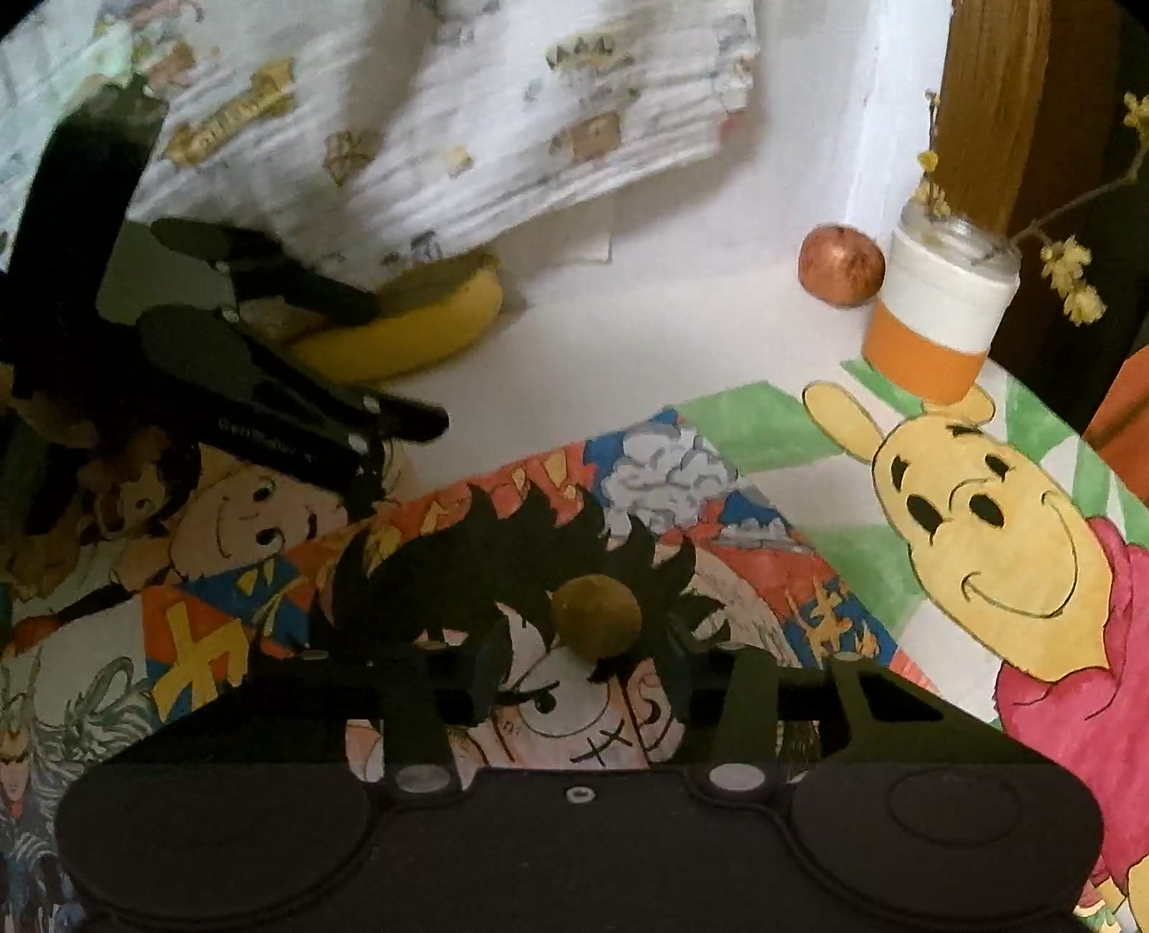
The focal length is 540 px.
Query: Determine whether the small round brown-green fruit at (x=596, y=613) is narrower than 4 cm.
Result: Yes.
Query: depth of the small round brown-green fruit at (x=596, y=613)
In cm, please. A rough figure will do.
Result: Maybe 16 cm.
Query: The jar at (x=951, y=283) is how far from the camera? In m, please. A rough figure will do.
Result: Around 0.22 m.
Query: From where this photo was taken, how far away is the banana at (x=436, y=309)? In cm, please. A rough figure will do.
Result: I'd say 27 cm.
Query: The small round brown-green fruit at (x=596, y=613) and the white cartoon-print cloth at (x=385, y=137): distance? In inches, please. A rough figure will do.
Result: Straight line: 9 in.
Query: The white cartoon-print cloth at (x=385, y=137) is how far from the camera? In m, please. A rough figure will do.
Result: I'd say 0.20 m.
